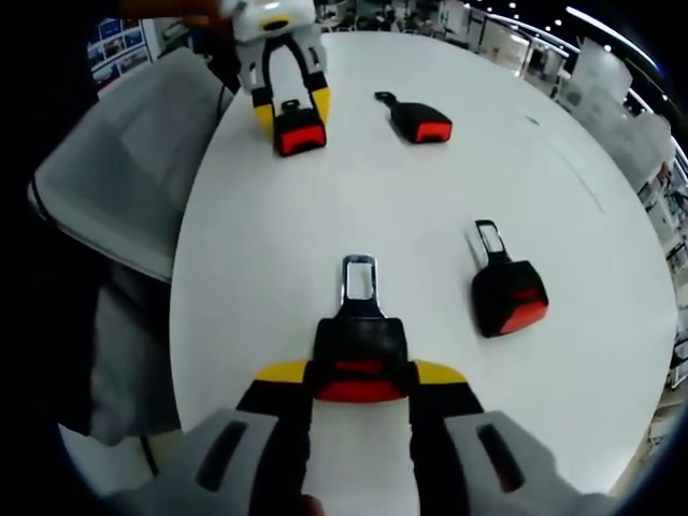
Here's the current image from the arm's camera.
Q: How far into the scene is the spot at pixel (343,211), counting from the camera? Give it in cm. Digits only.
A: 17.3
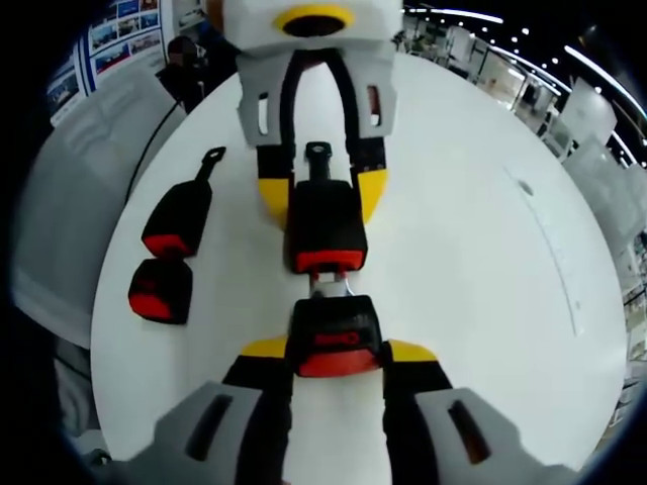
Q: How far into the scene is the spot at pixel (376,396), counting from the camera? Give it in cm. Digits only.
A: 11.0
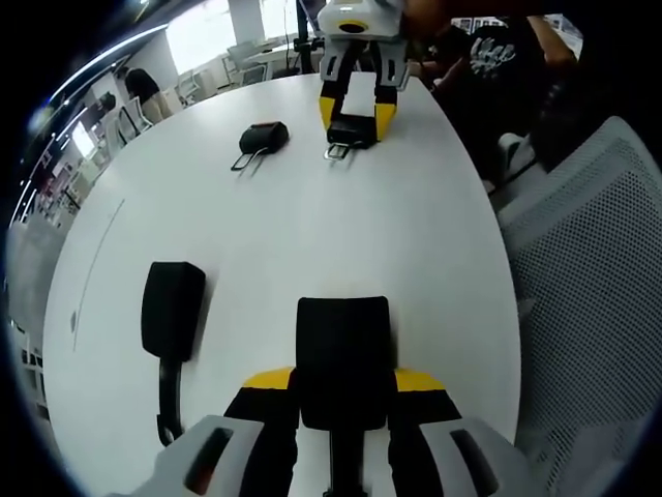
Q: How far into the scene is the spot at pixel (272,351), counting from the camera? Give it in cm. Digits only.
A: 12.8
